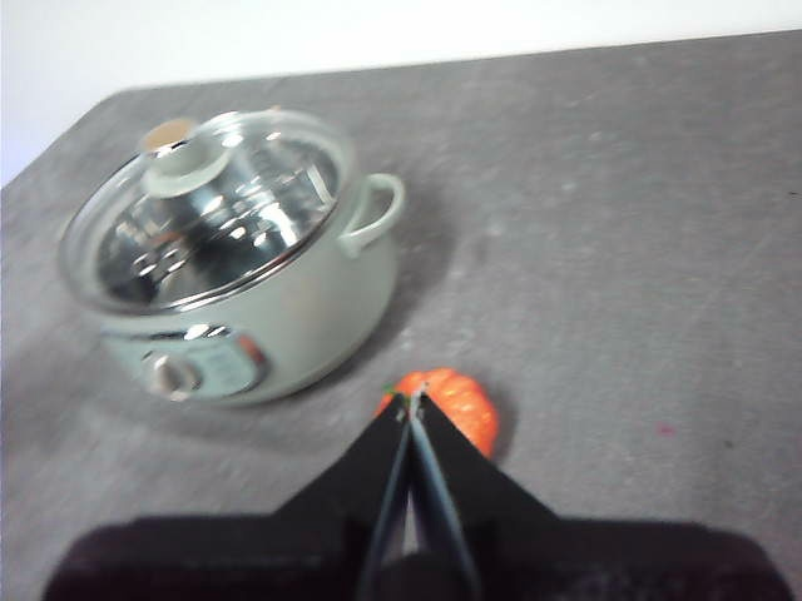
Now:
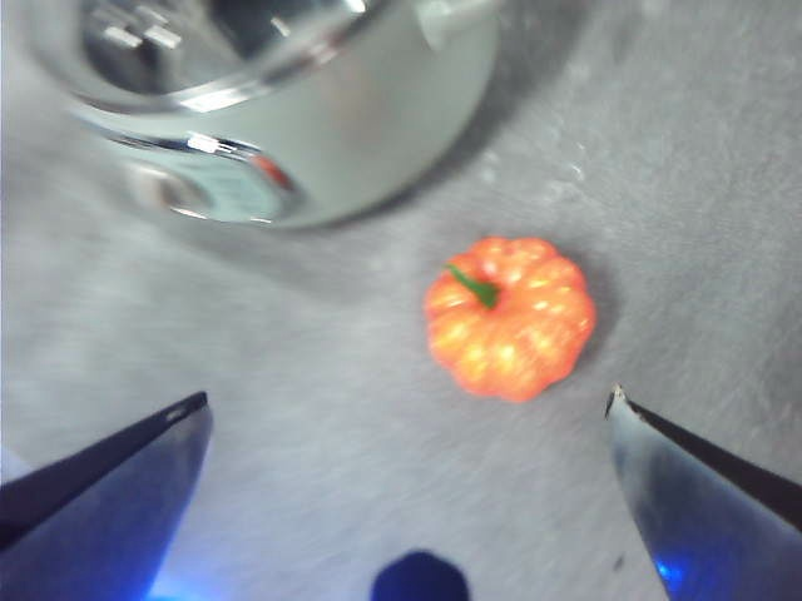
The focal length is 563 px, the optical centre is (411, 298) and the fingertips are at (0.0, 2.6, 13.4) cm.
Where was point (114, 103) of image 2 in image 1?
[133, 309]
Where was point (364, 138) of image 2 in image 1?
[313, 319]
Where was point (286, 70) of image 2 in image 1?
[251, 279]
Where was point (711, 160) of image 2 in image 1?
[553, 313]
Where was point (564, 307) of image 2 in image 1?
[470, 405]
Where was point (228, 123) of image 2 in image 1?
[218, 313]
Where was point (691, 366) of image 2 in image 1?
[573, 445]
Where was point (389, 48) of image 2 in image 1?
[319, 260]
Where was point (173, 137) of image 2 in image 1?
[176, 329]
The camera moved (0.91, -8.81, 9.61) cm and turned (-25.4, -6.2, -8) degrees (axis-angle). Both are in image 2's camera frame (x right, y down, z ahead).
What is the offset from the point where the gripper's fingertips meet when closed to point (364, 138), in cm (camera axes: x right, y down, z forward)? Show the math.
In image 1: (313, 319)
Lens distortion: small
Without the rotation = (313, 319) rotated by (25.4, 6.2, 8) degrees = (386, 47)
Disparity in y = 47 - 138 = -91 px
Pixels from centre = 47 - 298 = -251 px
Depth = (focal length * move down - pixels from centre * move ahead) / disparity = (563 * (-8.81) - (-251) * 9.61) / (-91) = (-4960.03 - (-2412.11)) / (-91) = -2547.92 / (-91) = 28.0 cm
Right of the camera = (x - centre x) * depth / focal length = (364 - 411) * 28.0 / 563 = -2.3 cm
Down from the camera = (y - centre y) * depth / focal length = (138 - 298) * 28.0 / 563 = -8.0 cm
Offset = (right, down, depth) - fingertips = (-2.3, -8.0, 28.0) - (0.0, 2.6, 13.4) = (-2.3, -10.6, 14.6) cm
Would closing now pinch that exact spot? no
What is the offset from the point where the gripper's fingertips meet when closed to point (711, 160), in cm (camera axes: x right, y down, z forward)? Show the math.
In image 1: (553, 313)
Lens distortion: small
Without the rotation = (553, 313) rotated by (25.4, 6.2, 8) degrees = (651, 73)
Disparity in y = 73 - 160 = -87 px
Pixels from centre = 73 - 298 = -225 px
Depth = (focal length * move down - pixels from centre * move ahead) / disparity = (563 * (-8.81) - (-225) * 9.61) / (-87) = (-4960.03 - (-2162.25)) / (-87) = -2797.78 / (-87) = 32.2 cm
Right of the camera ≈ 17.0 cm
Down from the camera ≈ -7.8 cm
Offset = (right, down, depth) - fingertips = (17.0, -7.8, 32.2) - (0.0, 2.6, 13.4) = (17.0, -10.4, 18.8) cm
Would closing now pinch that exact spot? no
